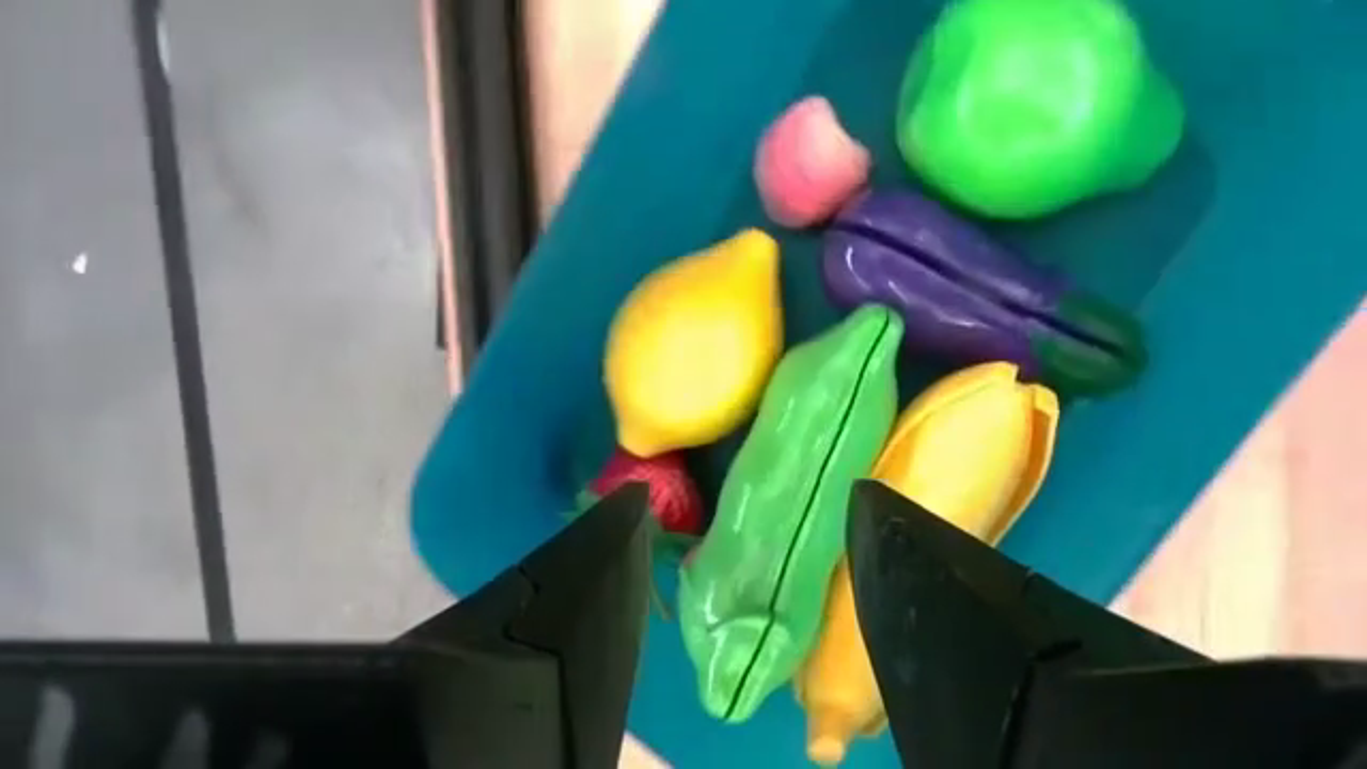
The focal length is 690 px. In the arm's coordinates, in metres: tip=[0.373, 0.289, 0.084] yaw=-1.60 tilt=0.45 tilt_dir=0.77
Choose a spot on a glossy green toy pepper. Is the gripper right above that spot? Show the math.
Glossy green toy pepper: at (761, 565)
Going straight down, the gripper lands at: (797, 476)
Error right in the image ≈ -0.006 m
Error up in the image ≈ -0.018 m
Image right, in the arm's axes = (cos(yaw), sin(yaw)) = (cos(-1.60), sin(-1.60)) = (-0.029, -1.000)
Image up, in the arm's axes = (-sin(yaw), cos(yaw)) = (1.000, -0.029)
Move = error right × image right + error up × image up = -0.006 × (-0.029, -1.000) + (-0.018) × (1.000, -0.029) = (-0.018, 0.007) m
Target = tip + move = (0.373, 0.289) + (-0.018, 0.007) = (0.355, 0.296) m
Distance to move = √((-0.018)² + 0.007²) = 0.019 m
Lined up (within 0.02 m)? 0.019 < 0.02, so yes
